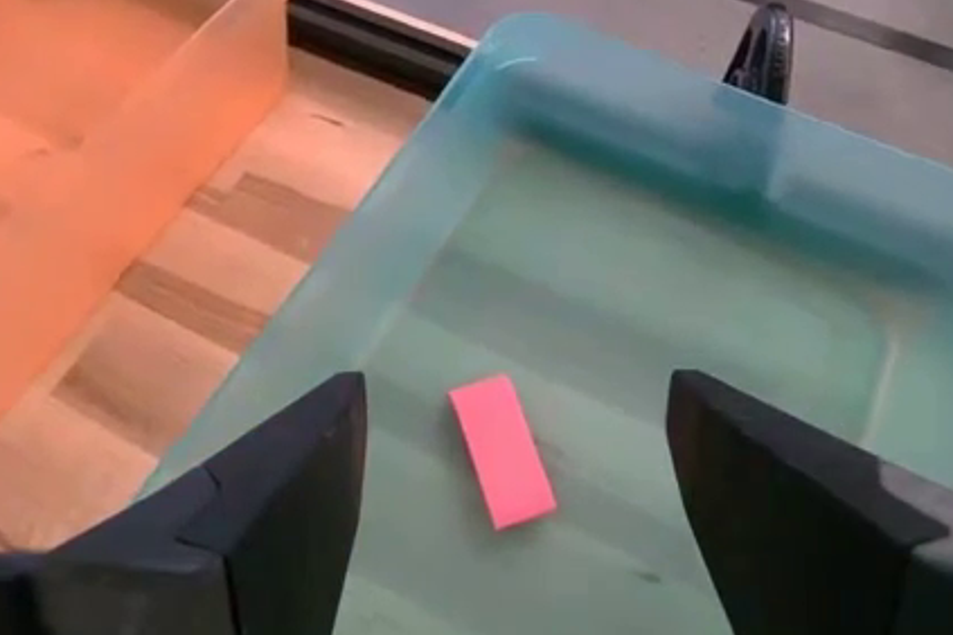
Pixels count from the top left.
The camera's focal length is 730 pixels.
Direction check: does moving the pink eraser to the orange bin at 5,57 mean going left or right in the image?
left
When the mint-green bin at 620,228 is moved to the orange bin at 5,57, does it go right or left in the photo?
left
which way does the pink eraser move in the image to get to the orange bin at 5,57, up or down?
up
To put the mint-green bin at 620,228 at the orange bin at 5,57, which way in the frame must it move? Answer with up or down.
up
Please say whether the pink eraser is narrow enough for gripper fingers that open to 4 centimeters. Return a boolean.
True
